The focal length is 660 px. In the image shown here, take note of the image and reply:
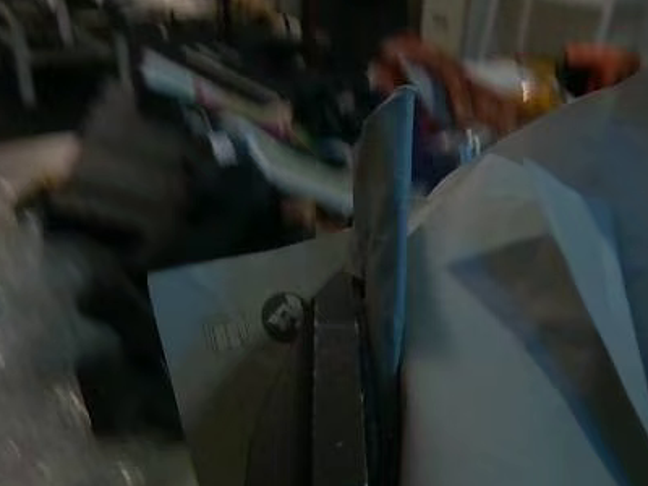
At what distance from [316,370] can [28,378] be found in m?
0.234

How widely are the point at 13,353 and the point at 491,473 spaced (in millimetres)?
256

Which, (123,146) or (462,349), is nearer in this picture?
(462,349)

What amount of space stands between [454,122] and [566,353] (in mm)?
505

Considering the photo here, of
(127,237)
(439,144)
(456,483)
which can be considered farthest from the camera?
(439,144)

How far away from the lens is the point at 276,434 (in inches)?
2.94

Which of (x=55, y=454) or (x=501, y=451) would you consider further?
(x=55, y=454)

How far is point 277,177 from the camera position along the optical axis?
336mm

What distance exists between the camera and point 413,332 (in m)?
0.086

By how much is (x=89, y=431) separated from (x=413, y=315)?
221 millimetres

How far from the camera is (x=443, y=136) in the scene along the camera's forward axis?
0.550m

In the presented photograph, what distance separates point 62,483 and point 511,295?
22.0 centimetres

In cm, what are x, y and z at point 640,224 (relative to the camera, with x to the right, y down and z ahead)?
(5.0, -0.3, 10.4)

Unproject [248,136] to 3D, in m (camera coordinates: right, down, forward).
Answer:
(-0.039, -0.055, 0.341)

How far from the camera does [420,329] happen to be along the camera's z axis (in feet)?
0.284

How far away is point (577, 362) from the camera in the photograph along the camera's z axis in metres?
0.084

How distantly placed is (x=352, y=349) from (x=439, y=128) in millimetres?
508

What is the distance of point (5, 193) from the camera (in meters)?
0.526

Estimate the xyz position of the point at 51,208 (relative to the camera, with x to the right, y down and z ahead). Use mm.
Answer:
(-137, -18, 331)

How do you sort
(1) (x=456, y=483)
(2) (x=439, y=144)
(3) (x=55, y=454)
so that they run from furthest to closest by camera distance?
(2) (x=439, y=144) → (3) (x=55, y=454) → (1) (x=456, y=483)

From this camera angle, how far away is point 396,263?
92 millimetres

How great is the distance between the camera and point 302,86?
22.31 inches

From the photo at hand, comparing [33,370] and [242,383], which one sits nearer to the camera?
[242,383]
